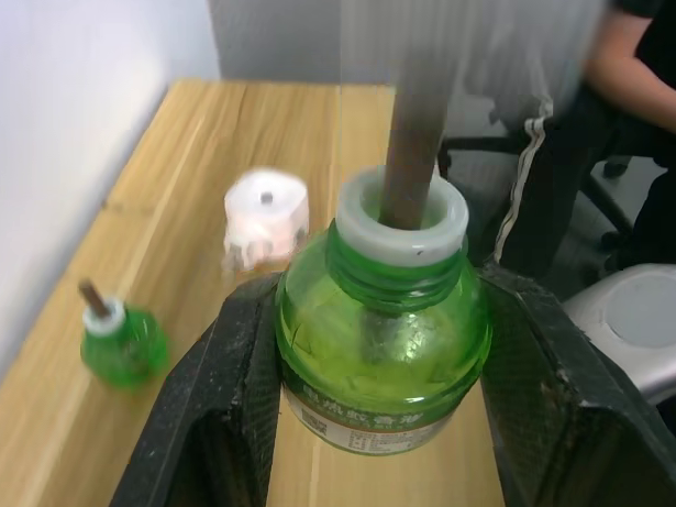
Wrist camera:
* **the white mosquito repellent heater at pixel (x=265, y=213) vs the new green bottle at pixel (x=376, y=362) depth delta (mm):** 237
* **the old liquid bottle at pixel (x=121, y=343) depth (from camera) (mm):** 248
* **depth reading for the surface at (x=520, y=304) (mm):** 73
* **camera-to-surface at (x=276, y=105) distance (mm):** 472
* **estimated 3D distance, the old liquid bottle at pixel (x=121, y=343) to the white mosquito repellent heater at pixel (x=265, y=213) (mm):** 123
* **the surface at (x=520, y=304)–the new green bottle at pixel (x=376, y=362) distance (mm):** 26
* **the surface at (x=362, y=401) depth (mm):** 72
